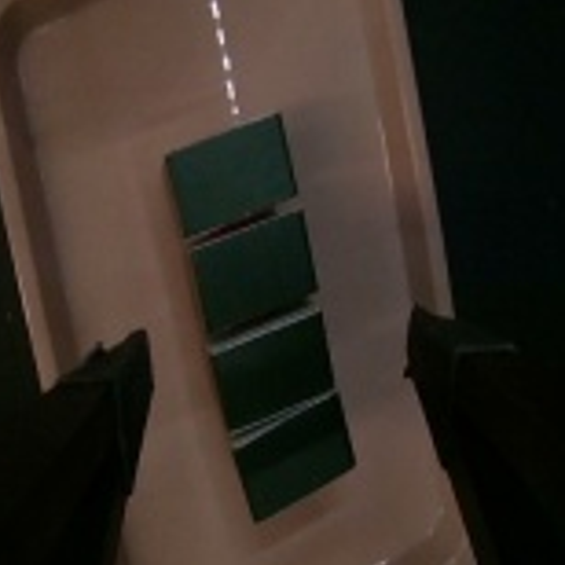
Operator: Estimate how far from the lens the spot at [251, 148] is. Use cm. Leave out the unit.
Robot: 19.2
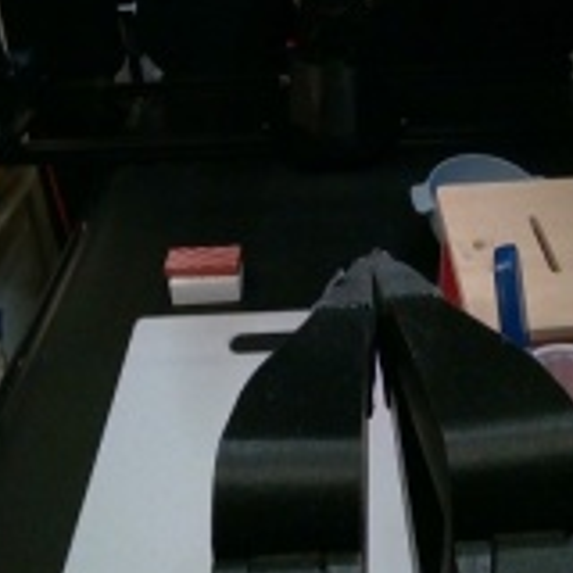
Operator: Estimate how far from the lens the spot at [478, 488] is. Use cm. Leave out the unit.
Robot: 7.1
